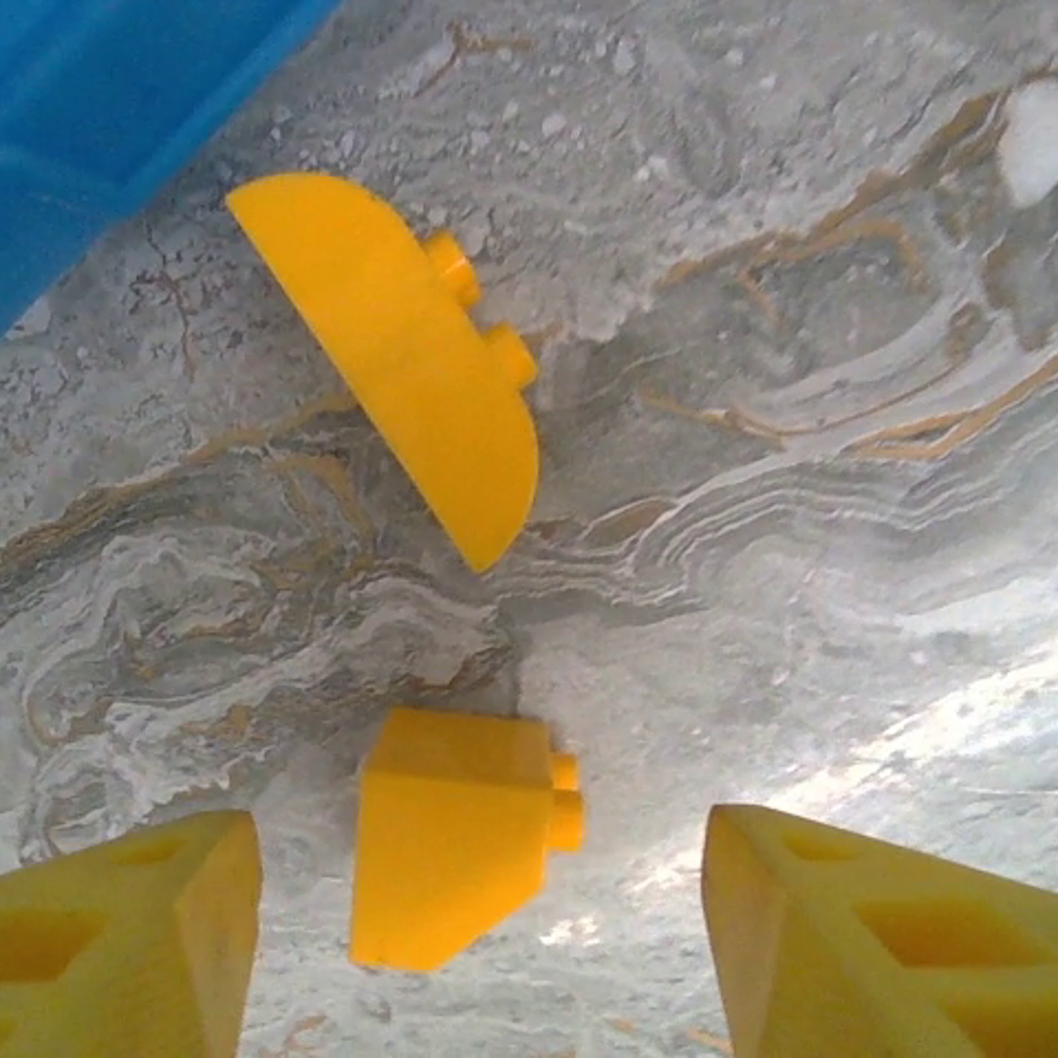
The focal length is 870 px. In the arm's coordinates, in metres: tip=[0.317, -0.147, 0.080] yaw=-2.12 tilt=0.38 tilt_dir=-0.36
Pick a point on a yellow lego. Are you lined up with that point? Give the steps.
Yellow lego: at (470, 799)
Where the gripper would land: (499, 725)
Error right in the picture: about -0.003 m
Error up in the picture: about -0.007 m
Picture right, in the arm's axes = (cos(yaw), sin(yaw)) = (cos(-2.12), sin(-2.12)) = (-0.522, -0.853)
Picture up, in the arm's axes = (-sin(yaw), cos(yaw)) = (0.853, -0.522)
Move = error right * picture right + error up * picture up = -0.003 * (-0.522, -0.853) + (-0.007) * (0.853, -0.522) = (-0.004, 0.006) m
Goal = tip + move = (0.317, -0.147) + (-0.004, 0.006) = (0.313, -0.141) m
Distance to move = sqrt((-0.004)^2 + 0.006^2) = 0.007 m
Lined up (within 0.02 m)? 0.007 < 0.02, so yes
